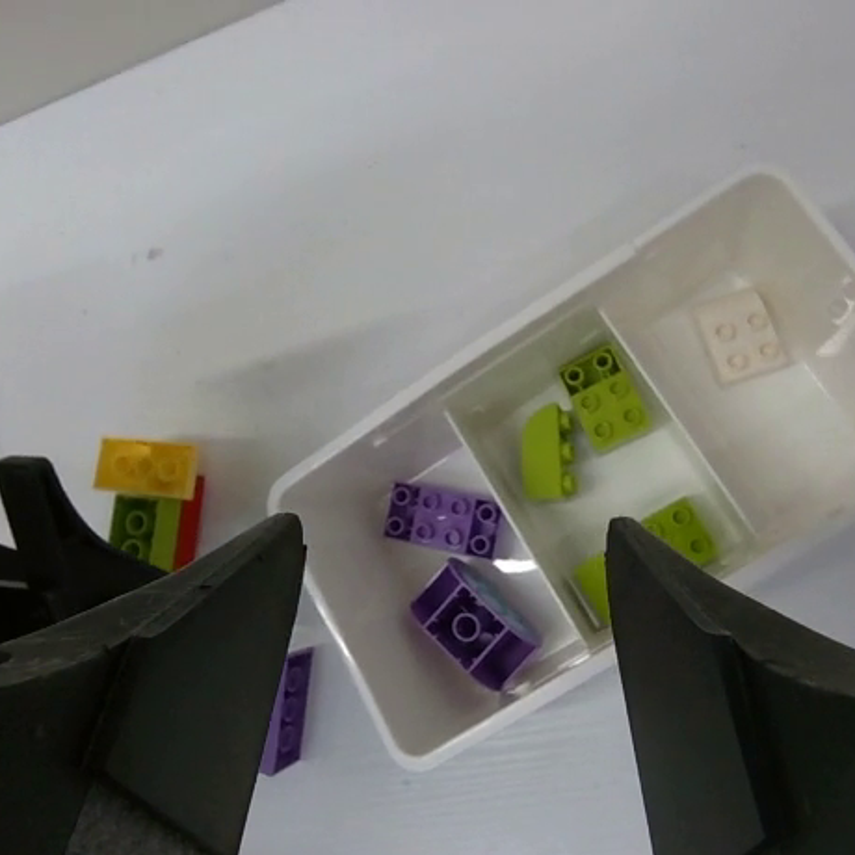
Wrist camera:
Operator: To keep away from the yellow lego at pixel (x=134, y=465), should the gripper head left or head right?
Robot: Right
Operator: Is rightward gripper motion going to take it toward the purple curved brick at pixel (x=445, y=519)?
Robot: No
